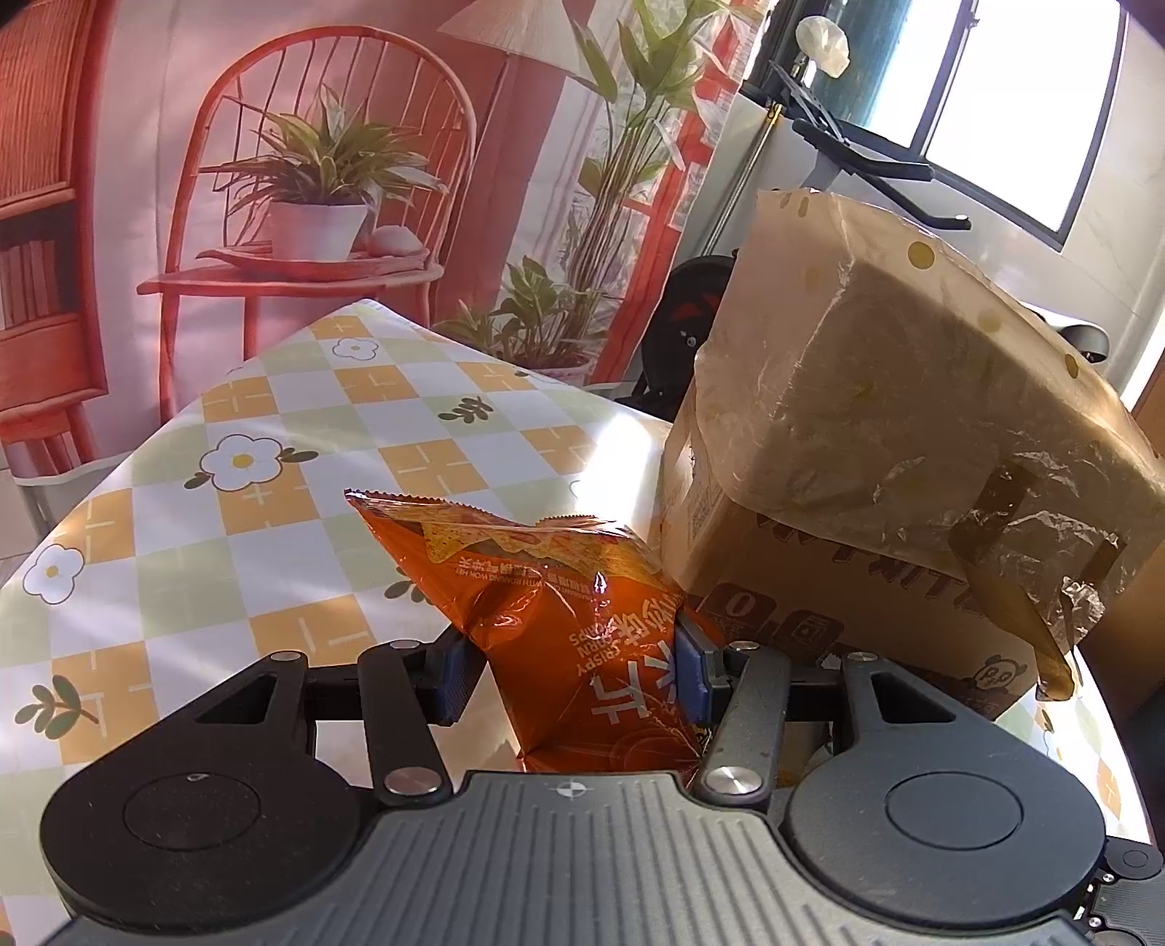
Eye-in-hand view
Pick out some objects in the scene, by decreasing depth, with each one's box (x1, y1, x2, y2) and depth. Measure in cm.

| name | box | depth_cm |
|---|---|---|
| black exercise bike | [617, 65, 1109, 421] | 130.9 |
| potted plant | [437, 256, 601, 386] | 94.2 |
| potted plant | [561, 0, 759, 337] | 67.3 |
| potted plant | [200, 85, 446, 262] | 55.7 |
| red wooden chair | [138, 25, 476, 421] | 50.8 |
| brown cardboard box | [660, 191, 1165, 712] | 19.5 |

